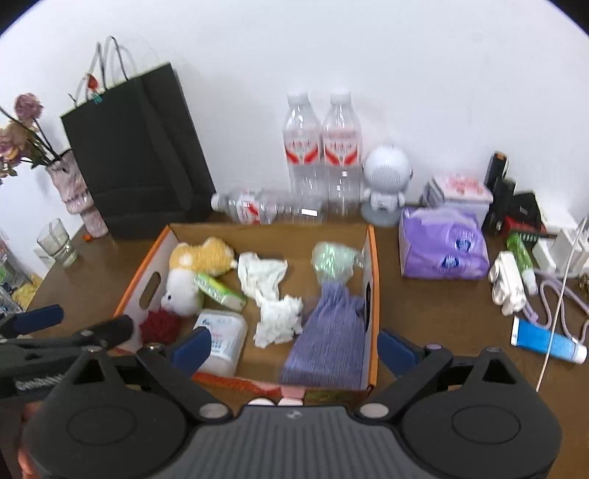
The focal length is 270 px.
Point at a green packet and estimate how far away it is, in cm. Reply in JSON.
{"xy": [218, 290], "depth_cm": 34.3}
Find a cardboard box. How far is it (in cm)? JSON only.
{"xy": [372, 294], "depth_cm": 30.0}
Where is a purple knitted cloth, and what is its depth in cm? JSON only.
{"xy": [327, 342], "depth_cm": 29.1}
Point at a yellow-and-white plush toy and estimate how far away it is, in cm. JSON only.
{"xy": [191, 272], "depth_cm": 37.8}
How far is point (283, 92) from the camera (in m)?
0.39
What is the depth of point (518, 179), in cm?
39.4
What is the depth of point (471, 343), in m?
0.30
